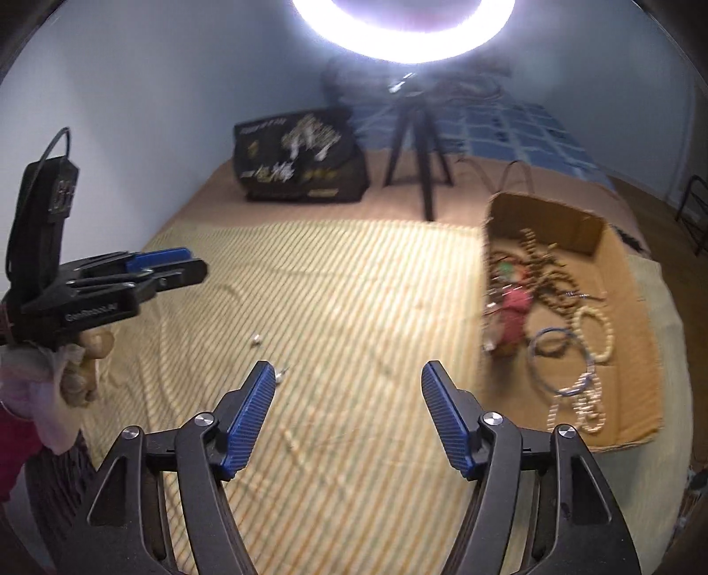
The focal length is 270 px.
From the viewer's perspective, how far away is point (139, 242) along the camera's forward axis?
468 millimetres

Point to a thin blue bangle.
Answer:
(559, 361)

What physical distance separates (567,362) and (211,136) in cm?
83.7

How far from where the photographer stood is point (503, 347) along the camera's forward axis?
0.604 ft

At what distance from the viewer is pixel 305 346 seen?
0.843 feet

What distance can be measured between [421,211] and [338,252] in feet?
0.464

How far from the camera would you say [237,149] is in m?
0.415

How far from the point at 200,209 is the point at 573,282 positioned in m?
0.657

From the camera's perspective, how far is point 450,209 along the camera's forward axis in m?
0.364

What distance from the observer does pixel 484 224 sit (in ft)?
0.756

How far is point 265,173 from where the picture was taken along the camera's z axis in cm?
41.6

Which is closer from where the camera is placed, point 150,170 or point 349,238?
point 349,238

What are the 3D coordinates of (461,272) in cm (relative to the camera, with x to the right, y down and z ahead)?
(12.4, -2.4, 27.9)

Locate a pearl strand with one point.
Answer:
(580, 408)

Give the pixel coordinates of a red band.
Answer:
(513, 319)

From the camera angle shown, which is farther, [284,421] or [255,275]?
[255,275]

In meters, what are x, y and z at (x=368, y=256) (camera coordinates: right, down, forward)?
(0.024, -0.044, 0.319)

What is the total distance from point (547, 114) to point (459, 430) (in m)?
1.387

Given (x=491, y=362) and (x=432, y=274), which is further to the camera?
(x=432, y=274)

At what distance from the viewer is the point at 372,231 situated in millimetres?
346

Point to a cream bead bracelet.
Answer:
(597, 327)

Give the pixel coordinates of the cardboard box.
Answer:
(588, 230)
